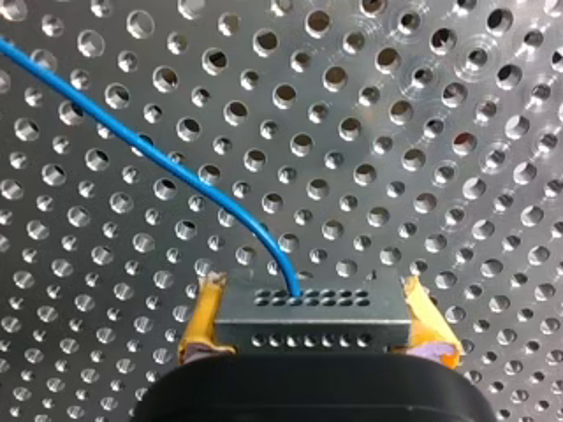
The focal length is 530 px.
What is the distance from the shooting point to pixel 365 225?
0.735 ft

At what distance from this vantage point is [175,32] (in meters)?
0.194

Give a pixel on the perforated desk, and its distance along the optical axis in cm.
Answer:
[497, 132], 20.4 cm

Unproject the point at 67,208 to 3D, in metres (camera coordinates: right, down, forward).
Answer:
(-0.090, -0.001, 0.228)

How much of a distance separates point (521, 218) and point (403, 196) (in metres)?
0.051

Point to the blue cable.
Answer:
(145, 145)

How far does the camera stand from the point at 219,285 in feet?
0.410

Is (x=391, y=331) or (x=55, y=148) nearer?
(x=391, y=331)

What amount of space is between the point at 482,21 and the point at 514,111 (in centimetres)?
3.6

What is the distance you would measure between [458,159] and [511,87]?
0.032 metres

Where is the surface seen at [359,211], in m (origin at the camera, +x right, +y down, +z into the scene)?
(0.033, 0.000, 0.221)

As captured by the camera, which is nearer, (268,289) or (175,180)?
(268,289)

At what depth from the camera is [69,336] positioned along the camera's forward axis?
0.259m

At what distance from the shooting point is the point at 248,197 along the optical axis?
0.726 ft

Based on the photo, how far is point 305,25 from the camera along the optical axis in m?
0.191

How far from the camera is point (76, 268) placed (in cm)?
24.1

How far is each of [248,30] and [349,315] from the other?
124 mm

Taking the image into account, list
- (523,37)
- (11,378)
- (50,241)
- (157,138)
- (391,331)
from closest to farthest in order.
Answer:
(391,331) < (523,37) < (157,138) < (50,241) < (11,378)

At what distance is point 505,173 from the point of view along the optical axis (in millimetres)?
211
